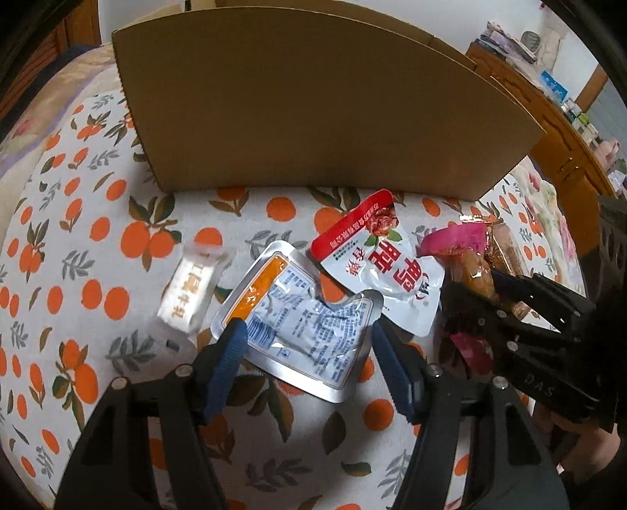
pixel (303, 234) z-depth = 0.158 m
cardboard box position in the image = (314, 114)
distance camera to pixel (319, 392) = 0.117 m
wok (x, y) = Not in frame
